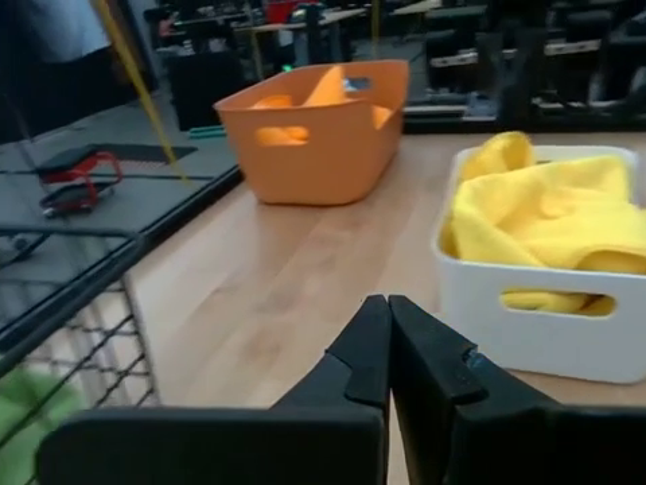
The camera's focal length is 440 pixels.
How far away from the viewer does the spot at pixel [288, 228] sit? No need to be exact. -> Roughly 48 centimetres.
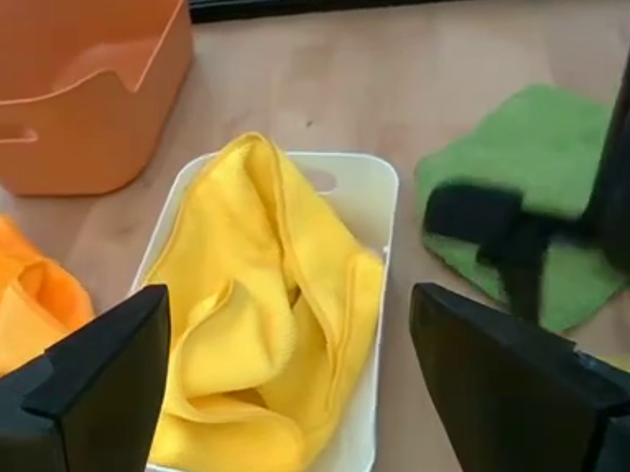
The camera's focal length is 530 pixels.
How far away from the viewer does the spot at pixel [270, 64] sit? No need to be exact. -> Roughly 54 centimetres.
